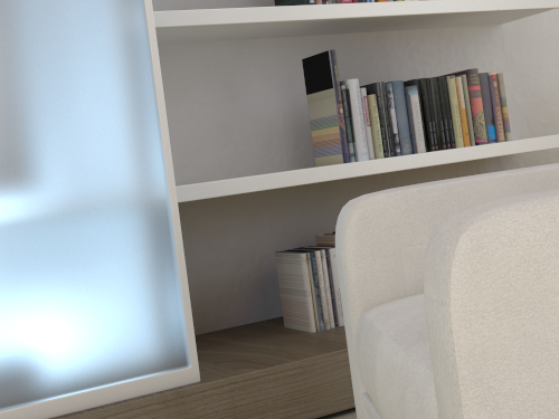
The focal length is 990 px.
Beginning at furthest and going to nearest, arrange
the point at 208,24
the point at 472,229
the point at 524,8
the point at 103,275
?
the point at 524,8 > the point at 208,24 > the point at 103,275 > the point at 472,229

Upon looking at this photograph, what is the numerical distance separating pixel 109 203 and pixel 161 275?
209 millimetres

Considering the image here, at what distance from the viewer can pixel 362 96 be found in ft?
9.72

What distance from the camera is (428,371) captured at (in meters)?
1.29

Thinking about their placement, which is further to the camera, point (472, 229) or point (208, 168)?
point (208, 168)

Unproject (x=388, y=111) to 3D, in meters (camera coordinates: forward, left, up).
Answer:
(3.00, -0.33, 0.30)

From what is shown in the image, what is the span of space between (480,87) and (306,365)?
1.14 metres

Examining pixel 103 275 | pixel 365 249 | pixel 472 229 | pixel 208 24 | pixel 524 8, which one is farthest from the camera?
pixel 524 8

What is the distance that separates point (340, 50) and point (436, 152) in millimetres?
599

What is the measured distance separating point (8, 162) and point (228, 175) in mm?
1036

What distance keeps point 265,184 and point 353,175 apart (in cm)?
28

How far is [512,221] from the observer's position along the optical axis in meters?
1.08

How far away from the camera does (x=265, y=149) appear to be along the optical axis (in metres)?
3.25

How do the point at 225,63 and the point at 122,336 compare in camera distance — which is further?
the point at 225,63

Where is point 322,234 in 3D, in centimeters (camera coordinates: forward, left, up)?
(309, -13, -8)

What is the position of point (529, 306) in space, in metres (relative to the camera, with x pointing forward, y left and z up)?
(1.08, -0.28, -0.11)

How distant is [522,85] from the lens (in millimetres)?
3691

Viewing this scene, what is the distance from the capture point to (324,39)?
334 centimetres

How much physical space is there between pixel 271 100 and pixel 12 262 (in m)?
1.24

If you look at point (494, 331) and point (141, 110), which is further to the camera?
point (141, 110)

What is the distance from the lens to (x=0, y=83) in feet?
7.37

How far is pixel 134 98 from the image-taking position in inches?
93.2

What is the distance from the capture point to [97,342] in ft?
7.63
